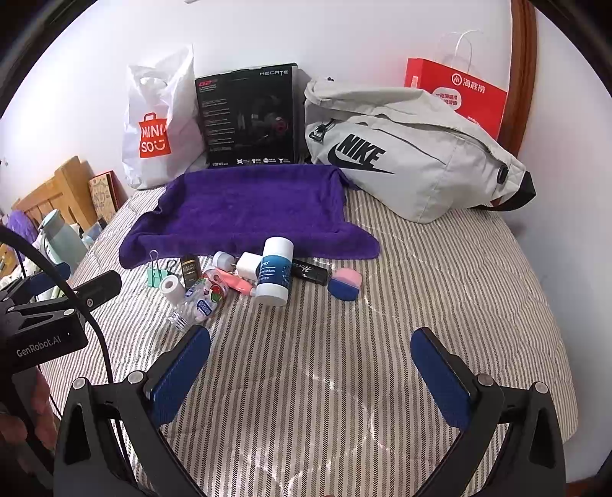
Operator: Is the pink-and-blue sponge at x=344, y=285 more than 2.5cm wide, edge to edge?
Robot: Yes
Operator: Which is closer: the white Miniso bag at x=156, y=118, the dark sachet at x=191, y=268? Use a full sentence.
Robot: Of the white Miniso bag at x=156, y=118 and the dark sachet at x=191, y=268, the shallower in depth is the dark sachet.
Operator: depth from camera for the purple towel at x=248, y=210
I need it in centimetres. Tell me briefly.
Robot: The purple towel at x=248, y=210 is at a depth of 38.5cm.
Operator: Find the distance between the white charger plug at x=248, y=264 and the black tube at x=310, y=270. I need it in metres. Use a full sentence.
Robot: The segment joining the white charger plug at x=248, y=264 and the black tube at x=310, y=270 has a length of 0.076m.
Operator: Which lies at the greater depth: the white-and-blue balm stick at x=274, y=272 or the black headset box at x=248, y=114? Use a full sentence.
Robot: Given the white-and-blue balm stick at x=274, y=272 and the black headset box at x=248, y=114, the farther one from the lens is the black headset box.
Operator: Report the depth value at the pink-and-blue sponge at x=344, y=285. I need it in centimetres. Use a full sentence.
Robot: In this image, the depth of the pink-and-blue sponge at x=344, y=285 is roughly 26.4cm.
